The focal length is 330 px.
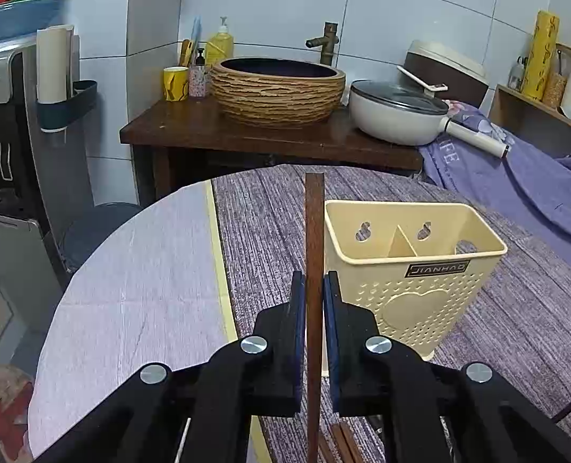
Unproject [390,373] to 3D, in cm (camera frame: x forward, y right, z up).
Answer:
(6.9, 2.4, -3.4)

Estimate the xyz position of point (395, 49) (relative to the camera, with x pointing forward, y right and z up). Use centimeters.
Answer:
(101.2, 39.4, 66.1)

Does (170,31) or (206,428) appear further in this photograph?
(170,31)

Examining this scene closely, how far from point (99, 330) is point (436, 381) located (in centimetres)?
33.3

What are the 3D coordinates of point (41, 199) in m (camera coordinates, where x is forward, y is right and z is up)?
(0.654, -0.618, 0.061)

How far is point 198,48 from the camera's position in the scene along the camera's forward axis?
1013mm

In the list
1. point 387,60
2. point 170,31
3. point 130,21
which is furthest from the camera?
point 387,60

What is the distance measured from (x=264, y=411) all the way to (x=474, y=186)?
848 mm

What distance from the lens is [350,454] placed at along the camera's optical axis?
8.83 inches

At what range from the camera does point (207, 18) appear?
37.76 inches

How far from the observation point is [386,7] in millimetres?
918

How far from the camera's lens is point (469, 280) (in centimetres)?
23.0

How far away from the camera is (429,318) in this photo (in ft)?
0.84

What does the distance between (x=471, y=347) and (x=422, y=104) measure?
2.068 feet

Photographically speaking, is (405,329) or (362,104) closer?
(405,329)

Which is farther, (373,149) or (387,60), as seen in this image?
(387,60)

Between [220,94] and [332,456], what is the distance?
80.4 centimetres

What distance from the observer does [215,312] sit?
341 millimetres

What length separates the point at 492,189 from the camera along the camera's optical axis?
2.364 ft

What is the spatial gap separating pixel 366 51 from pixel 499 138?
59.3 cm

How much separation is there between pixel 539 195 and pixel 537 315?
0.48m

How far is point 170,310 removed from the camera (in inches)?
13.22

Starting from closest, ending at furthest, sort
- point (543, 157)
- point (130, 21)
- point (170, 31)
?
point (130, 21) < point (543, 157) < point (170, 31)
